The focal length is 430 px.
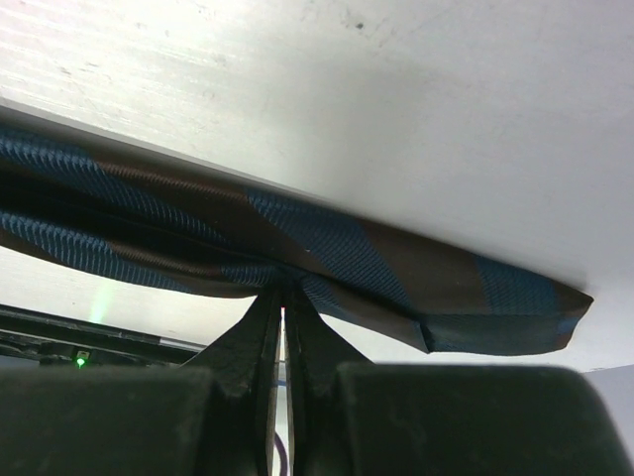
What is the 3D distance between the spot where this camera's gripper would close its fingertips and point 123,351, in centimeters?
19.1

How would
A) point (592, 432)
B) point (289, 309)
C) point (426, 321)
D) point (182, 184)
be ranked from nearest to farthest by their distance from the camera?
1. point (592, 432)
2. point (182, 184)
3. point (289, 309)
4. point (426, 321)

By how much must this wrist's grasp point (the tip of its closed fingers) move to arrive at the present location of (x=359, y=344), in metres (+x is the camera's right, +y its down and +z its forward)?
(0.032, 0.031, 0.053)

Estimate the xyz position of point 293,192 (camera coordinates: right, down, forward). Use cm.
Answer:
(-0.5, -1.0, 9.8)

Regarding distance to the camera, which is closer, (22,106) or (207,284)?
(22,106)

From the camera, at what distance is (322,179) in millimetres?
93

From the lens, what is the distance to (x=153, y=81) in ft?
0.235

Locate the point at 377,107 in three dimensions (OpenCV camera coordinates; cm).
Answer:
(1.0, -2.2, 7.3)

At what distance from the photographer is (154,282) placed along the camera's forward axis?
0.420ft

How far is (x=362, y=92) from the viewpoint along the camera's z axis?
0.071 m

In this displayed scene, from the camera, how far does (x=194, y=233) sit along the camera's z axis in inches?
4.36

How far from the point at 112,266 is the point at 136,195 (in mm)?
34

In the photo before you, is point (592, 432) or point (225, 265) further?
point (225, 265)

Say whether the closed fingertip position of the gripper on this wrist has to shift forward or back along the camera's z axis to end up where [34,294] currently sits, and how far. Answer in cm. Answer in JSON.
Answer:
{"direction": "forward", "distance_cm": 6.0}

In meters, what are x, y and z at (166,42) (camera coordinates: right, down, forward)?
(-0.023, -0.030, 0.065)

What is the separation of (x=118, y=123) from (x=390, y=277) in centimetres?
7.7

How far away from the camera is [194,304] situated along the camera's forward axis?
0.189m

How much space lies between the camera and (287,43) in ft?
0.209

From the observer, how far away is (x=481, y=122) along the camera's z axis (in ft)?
0.244

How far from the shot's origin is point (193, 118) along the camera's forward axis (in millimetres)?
79

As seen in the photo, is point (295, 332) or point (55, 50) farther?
point (295, 332)

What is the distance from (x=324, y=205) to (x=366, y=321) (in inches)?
2.14

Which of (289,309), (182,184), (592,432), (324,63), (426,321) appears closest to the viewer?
(592,432)

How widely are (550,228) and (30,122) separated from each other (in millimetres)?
116

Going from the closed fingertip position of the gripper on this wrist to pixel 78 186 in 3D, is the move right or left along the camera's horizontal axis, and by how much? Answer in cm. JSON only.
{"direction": "left", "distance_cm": 4.3}

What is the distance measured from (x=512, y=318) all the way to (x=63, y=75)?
0.421ft

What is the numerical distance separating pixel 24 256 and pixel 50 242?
0.205ft
